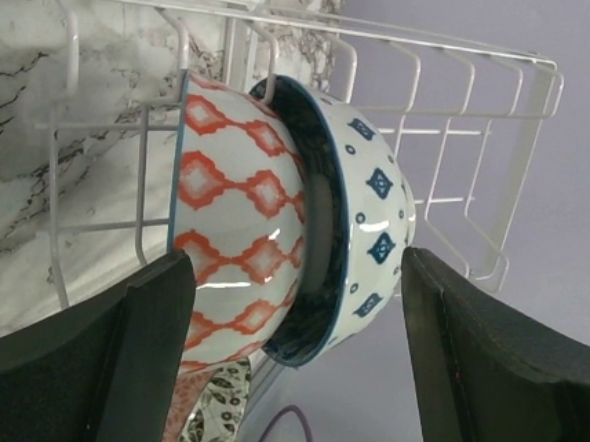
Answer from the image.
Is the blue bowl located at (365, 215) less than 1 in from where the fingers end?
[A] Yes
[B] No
[B]

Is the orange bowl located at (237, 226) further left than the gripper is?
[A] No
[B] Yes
[B]

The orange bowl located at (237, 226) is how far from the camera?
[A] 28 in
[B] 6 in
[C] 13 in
[B]

